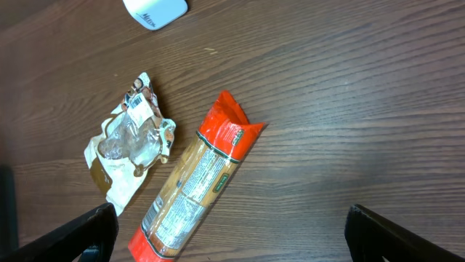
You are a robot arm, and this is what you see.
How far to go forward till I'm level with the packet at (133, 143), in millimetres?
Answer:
281 mm
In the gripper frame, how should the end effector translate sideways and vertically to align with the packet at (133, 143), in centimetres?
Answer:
17 cm left, 11 cm down
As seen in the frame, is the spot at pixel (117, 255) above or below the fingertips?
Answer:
below
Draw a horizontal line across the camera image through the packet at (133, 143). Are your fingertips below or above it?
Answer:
below
